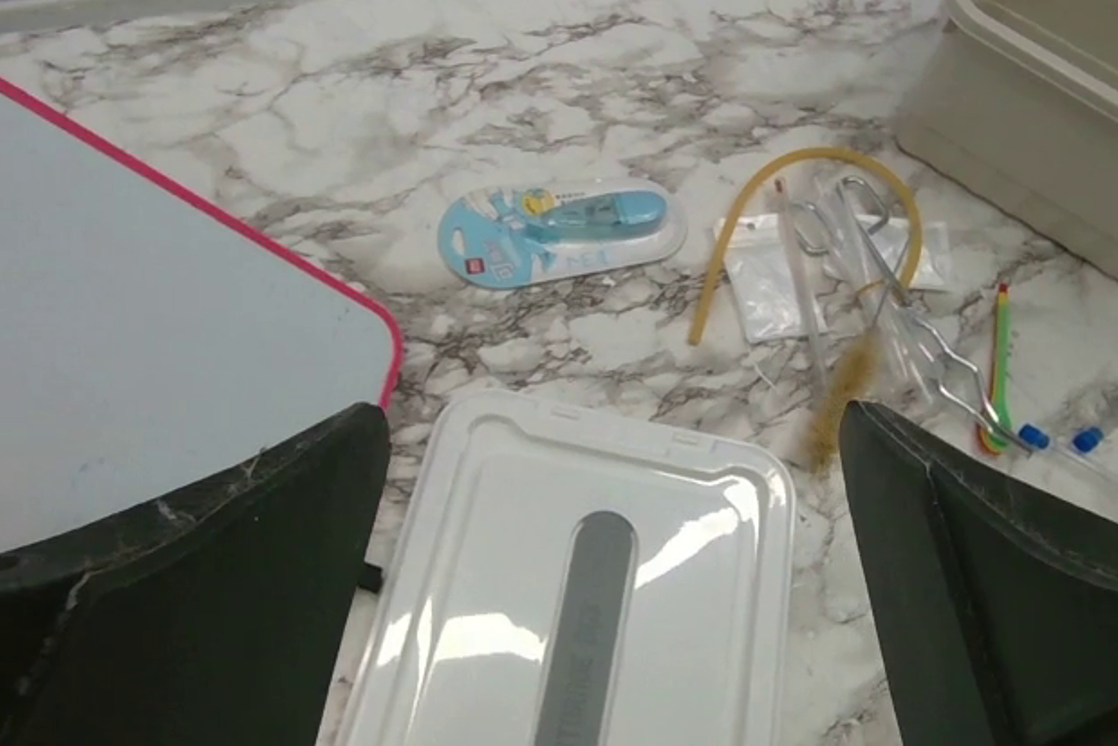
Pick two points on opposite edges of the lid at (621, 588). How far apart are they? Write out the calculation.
Real size ≈ 21.2 cm
Endpoints: (395, 565), (786, 606)
Apparent size = sqrt((786 - 395)^2 + (606 - 565)^2) = 393 px
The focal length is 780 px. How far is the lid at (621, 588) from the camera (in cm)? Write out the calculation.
Distance from the camera = focal length * real size / apparent size = 780 * 21.2 / 393 = 42.1 cm
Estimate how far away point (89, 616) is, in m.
0.068
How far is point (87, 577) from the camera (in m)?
0.070
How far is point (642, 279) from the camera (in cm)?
53.0
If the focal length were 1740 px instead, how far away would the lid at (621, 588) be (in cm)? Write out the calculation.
Distance from the camera = focal length * real size / apparent size = 1740 * 21.2 / 393 = 93.9 cm
